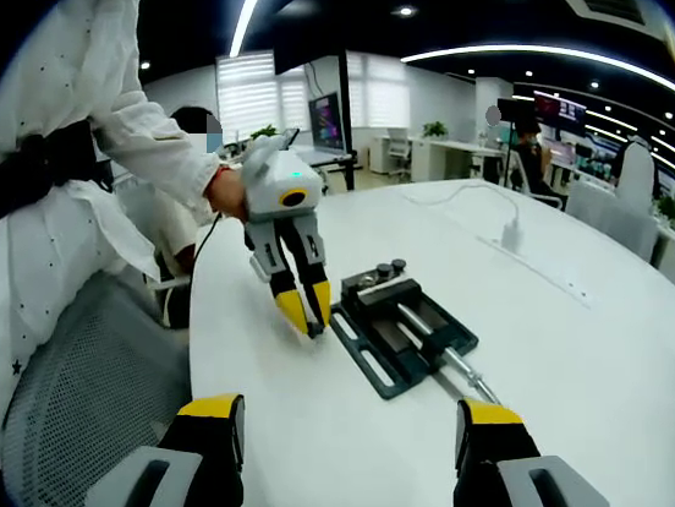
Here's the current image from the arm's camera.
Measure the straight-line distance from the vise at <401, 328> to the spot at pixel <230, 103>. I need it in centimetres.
461.6
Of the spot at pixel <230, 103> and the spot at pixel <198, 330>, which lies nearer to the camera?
spot at pixel <198, 330>
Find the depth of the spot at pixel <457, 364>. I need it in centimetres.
20.3
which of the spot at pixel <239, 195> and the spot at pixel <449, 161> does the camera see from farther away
spot at pixel <449, 161>
